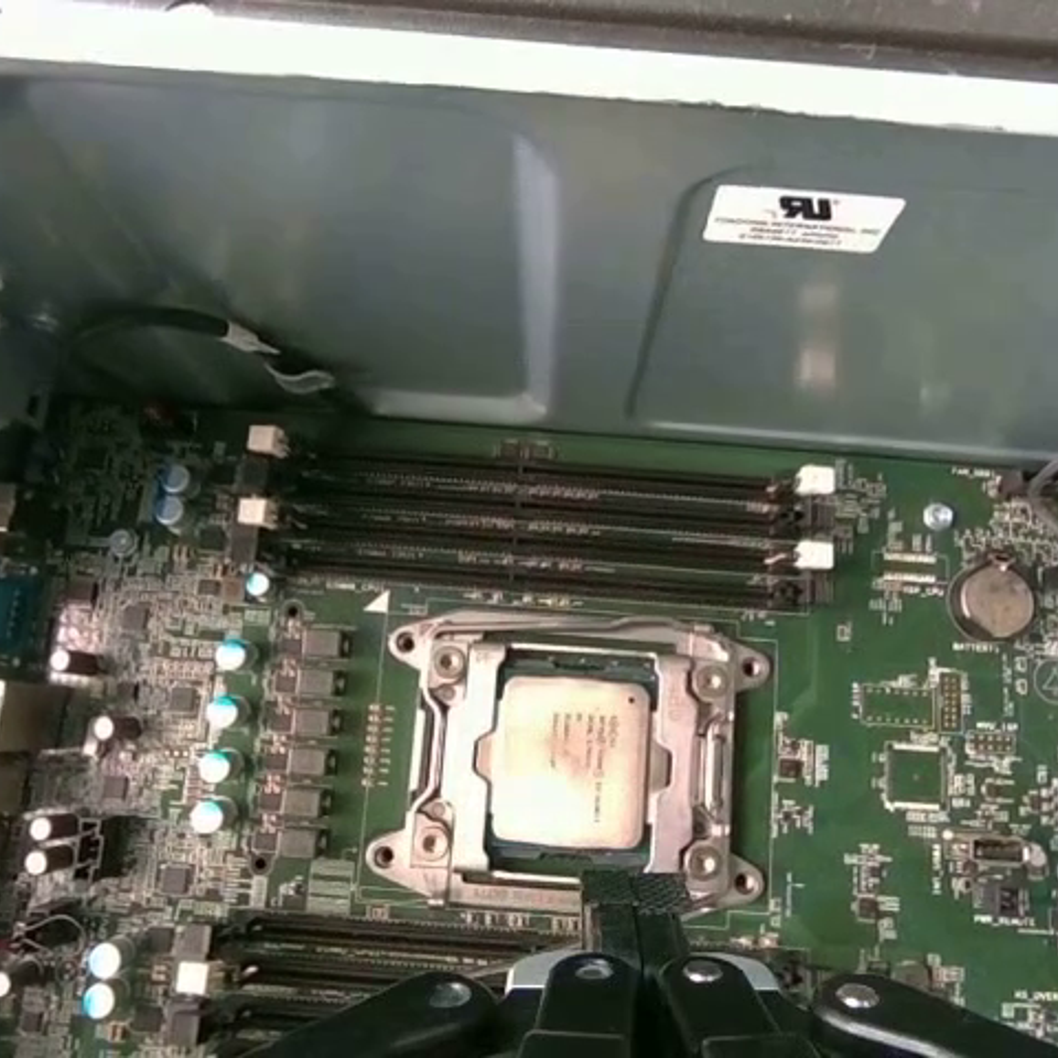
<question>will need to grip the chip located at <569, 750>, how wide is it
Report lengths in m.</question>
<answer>0.039 m.</answer>
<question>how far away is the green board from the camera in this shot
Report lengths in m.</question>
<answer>0.234 m.</answer>
